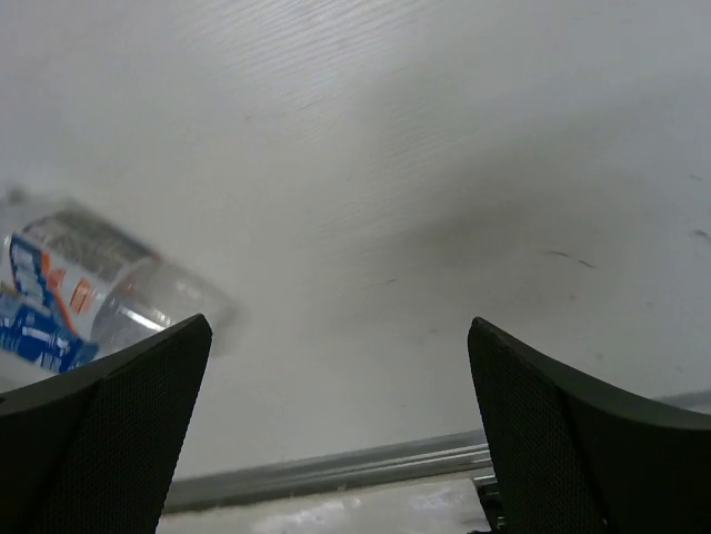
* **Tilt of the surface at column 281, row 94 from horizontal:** 0 degrees
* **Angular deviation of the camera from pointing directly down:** 27 degrees
